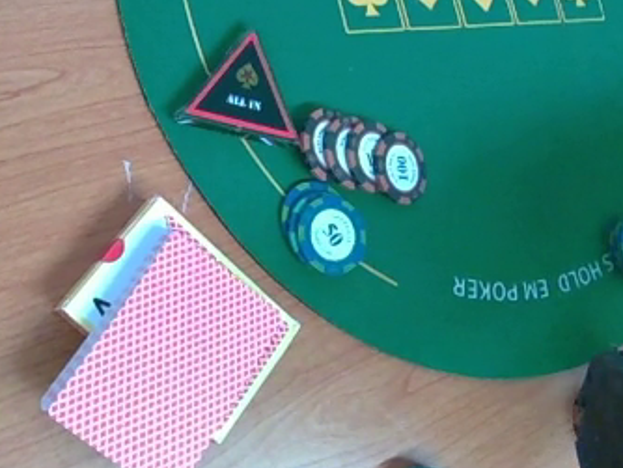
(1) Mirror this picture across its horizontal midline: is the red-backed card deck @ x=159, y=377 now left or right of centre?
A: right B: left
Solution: B: left
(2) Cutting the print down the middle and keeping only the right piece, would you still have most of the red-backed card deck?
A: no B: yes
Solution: A: no
